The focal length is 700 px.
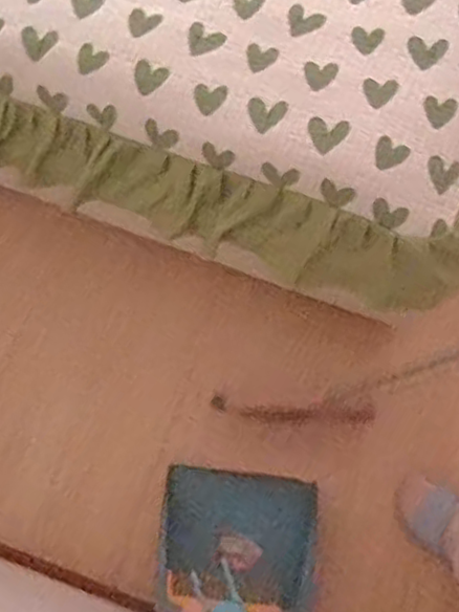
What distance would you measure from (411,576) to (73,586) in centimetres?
57.3

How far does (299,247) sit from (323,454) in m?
0.45

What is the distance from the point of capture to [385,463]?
126.9 cm

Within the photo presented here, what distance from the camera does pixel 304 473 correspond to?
4.209 feet

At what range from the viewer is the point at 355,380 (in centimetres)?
130.8

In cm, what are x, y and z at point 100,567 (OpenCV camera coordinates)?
(-22.5, 45.5, 126.6)

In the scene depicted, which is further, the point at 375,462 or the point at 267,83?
the point at 375,462

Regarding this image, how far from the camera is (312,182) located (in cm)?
91.6

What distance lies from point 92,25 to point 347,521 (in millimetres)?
917

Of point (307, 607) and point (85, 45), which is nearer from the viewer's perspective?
point (85, 45)

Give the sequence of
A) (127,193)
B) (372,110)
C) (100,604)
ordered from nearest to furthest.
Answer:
(372,110) → (127,193) → (100,604)

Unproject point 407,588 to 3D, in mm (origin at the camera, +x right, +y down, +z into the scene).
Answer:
(304, 479, 1210)

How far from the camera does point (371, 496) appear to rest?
4.129ft

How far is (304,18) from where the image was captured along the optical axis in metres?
0.93

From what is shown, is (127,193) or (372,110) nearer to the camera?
(372,110)

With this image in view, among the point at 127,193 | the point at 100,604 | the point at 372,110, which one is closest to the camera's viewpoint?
the point at 372,110

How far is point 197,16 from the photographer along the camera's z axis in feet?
3.10

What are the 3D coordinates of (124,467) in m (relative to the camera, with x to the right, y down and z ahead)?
(-0.193, 0.297, 1.321)

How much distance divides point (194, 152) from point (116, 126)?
0.12m

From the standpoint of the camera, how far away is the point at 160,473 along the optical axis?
1318 millimetres

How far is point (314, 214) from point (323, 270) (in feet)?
0.36

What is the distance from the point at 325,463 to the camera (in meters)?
1.28

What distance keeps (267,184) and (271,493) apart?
1.915 feet
